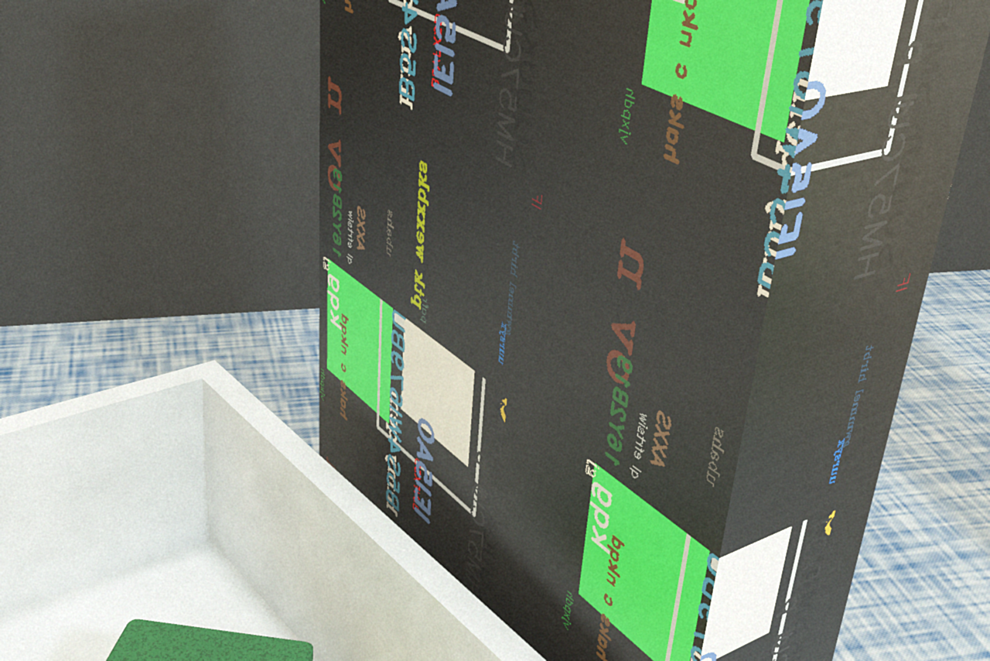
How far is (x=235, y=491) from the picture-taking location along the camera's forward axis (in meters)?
0.452

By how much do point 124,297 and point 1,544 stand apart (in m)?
0.233

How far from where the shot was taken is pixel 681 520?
0.288m

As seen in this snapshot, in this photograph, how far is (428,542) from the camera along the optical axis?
1.294 ft

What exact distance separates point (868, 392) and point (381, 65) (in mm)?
163

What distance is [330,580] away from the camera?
1.330ft

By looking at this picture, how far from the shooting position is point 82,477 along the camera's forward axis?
0.437 metres

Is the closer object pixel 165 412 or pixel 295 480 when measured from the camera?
pixel 295 480

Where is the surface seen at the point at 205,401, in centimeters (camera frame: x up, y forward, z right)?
(-2.6, 45.4, -10.6)

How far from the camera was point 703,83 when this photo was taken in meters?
0.252

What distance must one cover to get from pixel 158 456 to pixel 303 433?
4.48 inches

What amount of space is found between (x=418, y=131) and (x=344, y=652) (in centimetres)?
17.6

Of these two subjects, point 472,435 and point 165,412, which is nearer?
point 472,435

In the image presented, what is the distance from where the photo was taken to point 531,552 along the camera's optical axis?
1.132ft

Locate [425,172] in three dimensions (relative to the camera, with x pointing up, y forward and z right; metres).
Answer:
(0.044, 0.347, -0.020)

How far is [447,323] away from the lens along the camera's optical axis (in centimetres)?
35.5

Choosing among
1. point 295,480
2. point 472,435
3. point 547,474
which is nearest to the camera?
point 547,474

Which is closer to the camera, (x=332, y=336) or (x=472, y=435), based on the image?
(x=472, y=435)

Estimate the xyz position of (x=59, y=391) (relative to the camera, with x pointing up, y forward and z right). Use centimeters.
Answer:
(-2.8, 58.0, -20.3)

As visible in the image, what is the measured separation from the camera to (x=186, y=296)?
25.57 inches

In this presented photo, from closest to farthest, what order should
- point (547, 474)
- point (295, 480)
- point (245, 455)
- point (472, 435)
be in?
1. point (547, 474)
2. point (472, 435)
3. point (295, 480)
4. point (245, 455)

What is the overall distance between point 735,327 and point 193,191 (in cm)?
42.2

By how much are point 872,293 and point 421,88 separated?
0.445 feet
